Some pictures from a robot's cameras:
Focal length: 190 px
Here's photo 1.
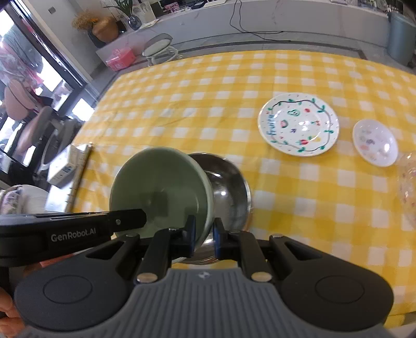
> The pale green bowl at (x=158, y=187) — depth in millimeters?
Somewhere near 169 mm.
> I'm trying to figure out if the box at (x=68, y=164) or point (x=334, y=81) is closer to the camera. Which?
Should be point (x=334, y=81).
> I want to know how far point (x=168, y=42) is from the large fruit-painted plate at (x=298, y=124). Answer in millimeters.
1439 mm or so.
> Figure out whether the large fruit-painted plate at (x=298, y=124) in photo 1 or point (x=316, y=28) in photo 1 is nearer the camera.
The large fruit-painted plate at (x=298, y=124) in photo 1 is nearer the lens.
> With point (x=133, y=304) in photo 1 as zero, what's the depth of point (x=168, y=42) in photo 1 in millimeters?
About 1229 mm further away.
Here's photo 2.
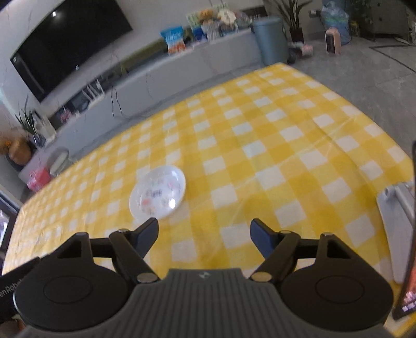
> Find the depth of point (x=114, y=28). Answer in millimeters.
Around 1143 mm.
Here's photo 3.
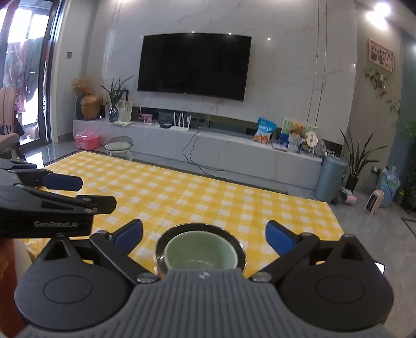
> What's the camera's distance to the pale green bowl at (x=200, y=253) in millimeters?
It's roughly 271 mm from the lens.
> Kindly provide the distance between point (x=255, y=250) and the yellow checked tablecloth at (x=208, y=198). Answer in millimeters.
Just about 249 mm.
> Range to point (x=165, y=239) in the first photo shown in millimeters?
The camera is 84 mm from point (x=165, y=239) in the first photo shown.
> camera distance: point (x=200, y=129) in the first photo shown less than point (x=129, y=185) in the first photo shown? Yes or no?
no
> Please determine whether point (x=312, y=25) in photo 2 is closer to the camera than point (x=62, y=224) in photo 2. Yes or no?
no
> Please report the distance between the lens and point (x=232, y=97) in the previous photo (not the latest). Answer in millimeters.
About 398 mm.
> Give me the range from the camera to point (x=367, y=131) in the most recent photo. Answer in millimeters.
I'd estimate 1590 mm.
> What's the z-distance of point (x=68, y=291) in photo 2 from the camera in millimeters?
The camera is 40 mm from point (x=68, y=291) in photo 2.
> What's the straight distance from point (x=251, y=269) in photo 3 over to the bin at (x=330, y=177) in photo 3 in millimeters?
Around 1518 mm, point to point.
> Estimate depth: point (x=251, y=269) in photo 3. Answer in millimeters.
Looks like 361 mm.
